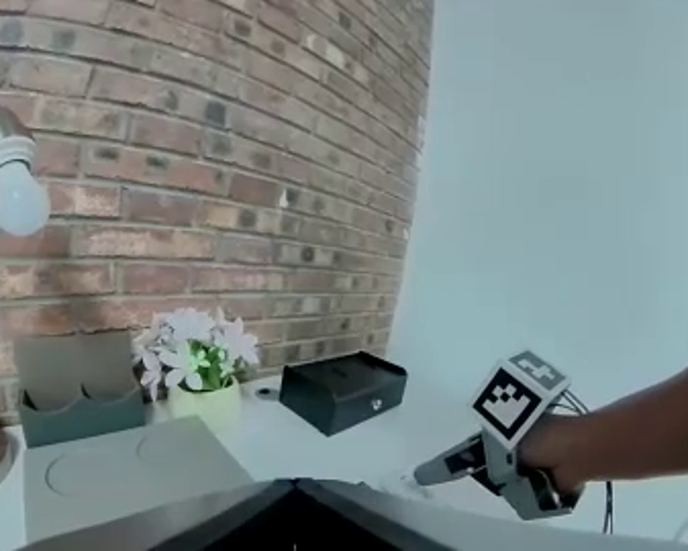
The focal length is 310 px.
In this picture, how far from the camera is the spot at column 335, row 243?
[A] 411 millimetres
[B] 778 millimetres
B

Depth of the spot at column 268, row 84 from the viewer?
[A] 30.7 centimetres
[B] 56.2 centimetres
B

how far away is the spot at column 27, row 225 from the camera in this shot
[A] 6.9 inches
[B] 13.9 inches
A

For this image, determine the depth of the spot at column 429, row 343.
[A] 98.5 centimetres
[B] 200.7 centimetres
A

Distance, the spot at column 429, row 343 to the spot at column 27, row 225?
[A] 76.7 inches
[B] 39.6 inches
B

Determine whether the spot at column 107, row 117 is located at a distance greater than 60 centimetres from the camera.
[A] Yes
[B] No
B

